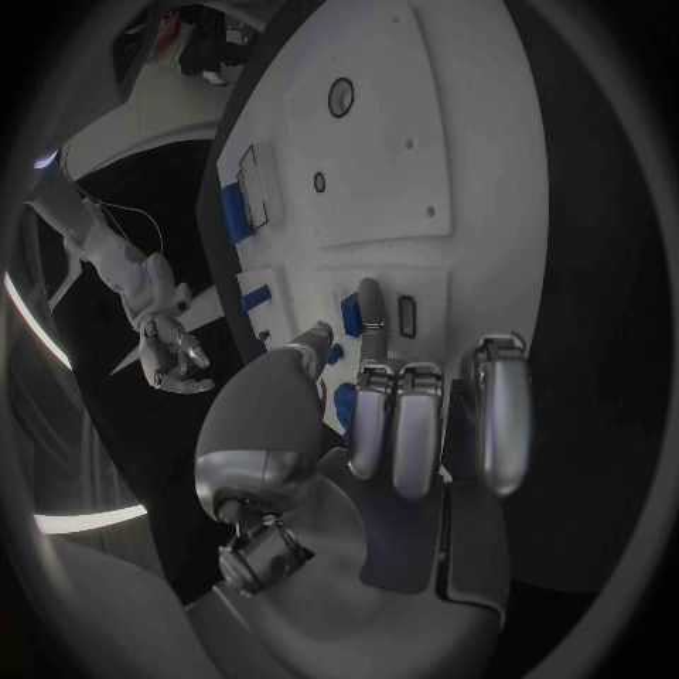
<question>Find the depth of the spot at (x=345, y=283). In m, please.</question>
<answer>0.145</answer>
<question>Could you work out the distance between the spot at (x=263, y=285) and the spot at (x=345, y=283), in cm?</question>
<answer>14.0</answer>
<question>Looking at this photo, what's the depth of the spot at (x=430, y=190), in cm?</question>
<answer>7.8</answer>
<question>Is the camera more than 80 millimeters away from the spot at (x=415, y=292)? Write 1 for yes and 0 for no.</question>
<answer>1</answer>
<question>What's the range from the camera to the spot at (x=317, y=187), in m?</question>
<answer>0.123</answer>
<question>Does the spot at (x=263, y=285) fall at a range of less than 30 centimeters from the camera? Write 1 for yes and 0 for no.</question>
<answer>1</answer>
